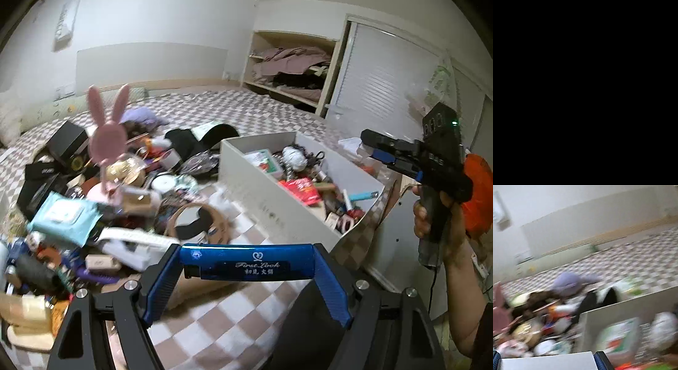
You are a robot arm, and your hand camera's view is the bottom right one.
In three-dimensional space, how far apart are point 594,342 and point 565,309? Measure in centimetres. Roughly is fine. 23 cm
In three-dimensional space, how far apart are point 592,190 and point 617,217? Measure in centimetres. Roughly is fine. 29 cm
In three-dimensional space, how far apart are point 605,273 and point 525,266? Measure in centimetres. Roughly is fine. 76 cm
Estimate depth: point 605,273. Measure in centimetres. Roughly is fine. 87 cm
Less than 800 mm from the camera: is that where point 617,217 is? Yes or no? no
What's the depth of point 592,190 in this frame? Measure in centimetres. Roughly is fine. 127 cm
